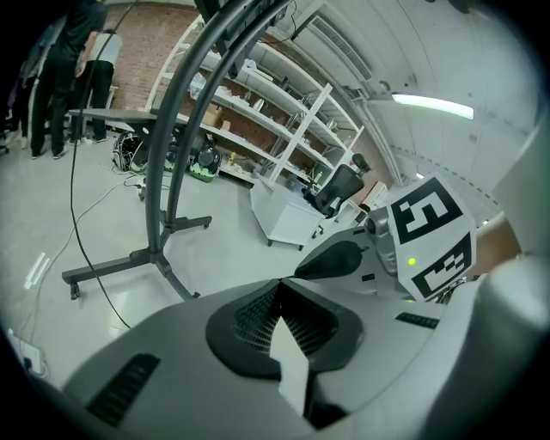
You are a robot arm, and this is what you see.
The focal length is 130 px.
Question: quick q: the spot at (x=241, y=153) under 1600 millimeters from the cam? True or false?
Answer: false

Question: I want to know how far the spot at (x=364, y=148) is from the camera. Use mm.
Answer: Depth: 2943 millimeters.

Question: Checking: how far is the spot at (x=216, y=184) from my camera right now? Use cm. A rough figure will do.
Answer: About 155 centimeters from the camera.

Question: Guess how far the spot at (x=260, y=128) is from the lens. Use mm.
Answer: Looks like 2052 millimeters.

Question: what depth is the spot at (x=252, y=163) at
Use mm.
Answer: The depth is 2288 millimeters.

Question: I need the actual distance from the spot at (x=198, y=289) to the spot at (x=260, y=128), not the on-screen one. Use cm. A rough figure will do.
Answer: Roughly 245 centimeters.

